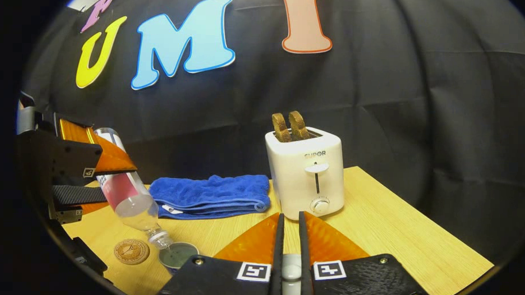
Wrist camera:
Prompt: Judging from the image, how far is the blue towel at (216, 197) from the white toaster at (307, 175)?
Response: About 23.2 cm.

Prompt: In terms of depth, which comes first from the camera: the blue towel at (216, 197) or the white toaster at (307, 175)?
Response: The white toaster.

